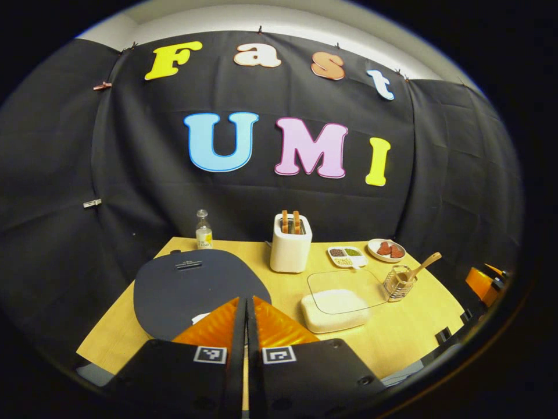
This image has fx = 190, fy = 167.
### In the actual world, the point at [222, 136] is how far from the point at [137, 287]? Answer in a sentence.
The 3D distance between the point at [222, 136] and the point at [137, 287] comes to 28.6 inches.

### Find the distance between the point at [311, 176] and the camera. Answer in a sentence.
Relative to the camera, the point at [311, 176] sits at a depth of 33.2 inches.

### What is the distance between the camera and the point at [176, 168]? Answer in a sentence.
Relative to the camera, the point at [176, 168] sits at a depth of 28.3 inches.

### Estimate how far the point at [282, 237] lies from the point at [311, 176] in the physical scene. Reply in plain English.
Straight-line distance, the point at [311, 176] to the point at [282, 237]: 16.1 inches.

